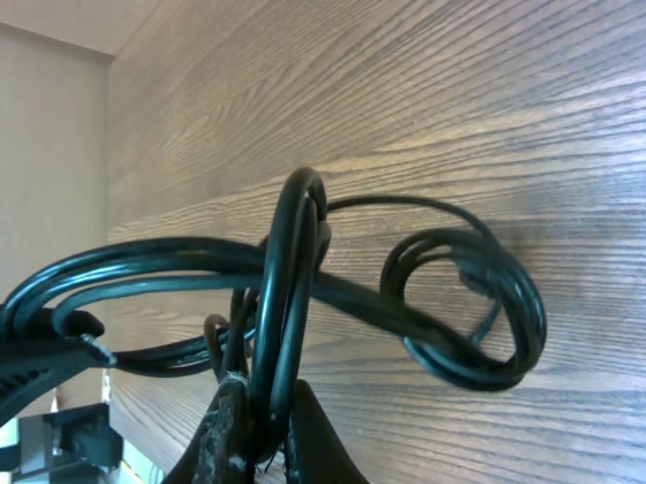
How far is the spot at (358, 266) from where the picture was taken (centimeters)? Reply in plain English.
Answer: The range from the camera to the spot at (358, 266) is 39.1 cm.
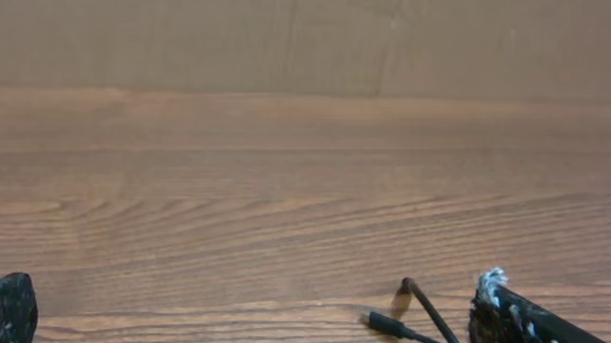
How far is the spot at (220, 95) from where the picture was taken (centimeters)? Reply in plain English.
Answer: The range from the camera to the spot at (220, 95) is 59.6 cm.
